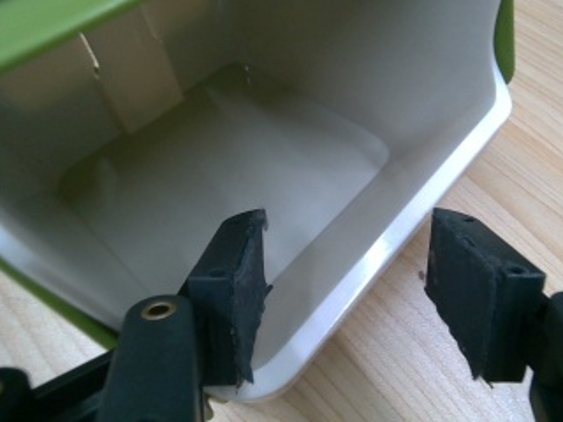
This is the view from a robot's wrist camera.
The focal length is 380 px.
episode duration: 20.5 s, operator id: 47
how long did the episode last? the episode lasted 20.5 seconds.
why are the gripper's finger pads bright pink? they're not pink, they're black
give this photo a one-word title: gripper
Let me know the depth of the box seen at (206, 167). Give it in centimeters. Return JSON. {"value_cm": 20.1}
Is the gap between the camera and the spot at (187, 97) smaller than 41 centimetres? Return JSON. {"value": true}
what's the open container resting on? a light wood-look surface
What's the camera's distance to the spot at (544, 67)? Give it in centimeters. Return JSON. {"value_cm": 23.2}
